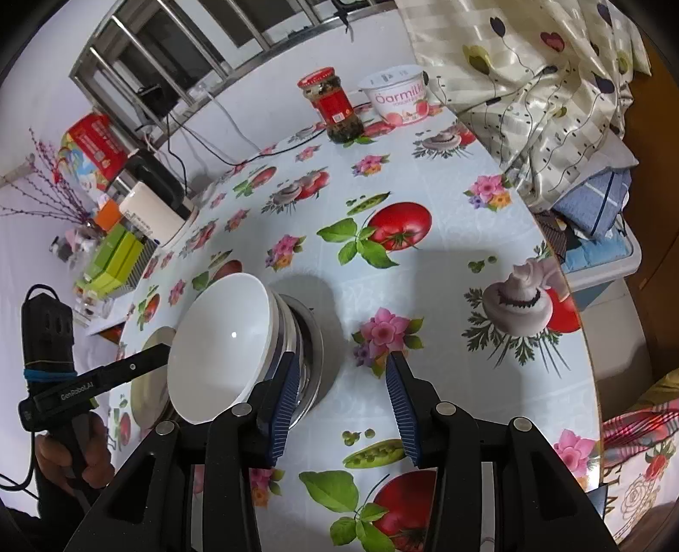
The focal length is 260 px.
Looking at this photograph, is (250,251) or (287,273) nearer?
(287,273)

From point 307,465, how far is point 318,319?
13.0cm

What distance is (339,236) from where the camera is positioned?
0.951ft

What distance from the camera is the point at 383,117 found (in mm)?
385

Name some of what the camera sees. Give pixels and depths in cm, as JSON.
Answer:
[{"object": "red-lidded jar", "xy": [334, 105], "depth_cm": 36.4}, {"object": "yogurt tub", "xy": [398, 99], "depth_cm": 33.6}]

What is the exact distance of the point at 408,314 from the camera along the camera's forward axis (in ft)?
0.67

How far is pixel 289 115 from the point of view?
61.5 cm

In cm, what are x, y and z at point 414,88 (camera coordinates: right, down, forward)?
(11.5, -29.0, 32.1)

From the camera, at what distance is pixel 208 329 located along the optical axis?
0.19 meters

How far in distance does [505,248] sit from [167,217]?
2.105 feet

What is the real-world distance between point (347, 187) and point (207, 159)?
632 mm

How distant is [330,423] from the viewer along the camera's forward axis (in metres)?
0.18

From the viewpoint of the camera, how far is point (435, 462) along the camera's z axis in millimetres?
60

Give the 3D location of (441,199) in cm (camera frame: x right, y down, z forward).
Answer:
(10.6, -8.1, 25.5)

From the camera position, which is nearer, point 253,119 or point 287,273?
point 287,273

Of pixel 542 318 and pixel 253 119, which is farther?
pixel 253 119

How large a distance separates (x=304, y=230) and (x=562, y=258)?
52.5 centimetres

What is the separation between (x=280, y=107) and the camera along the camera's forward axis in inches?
23.41
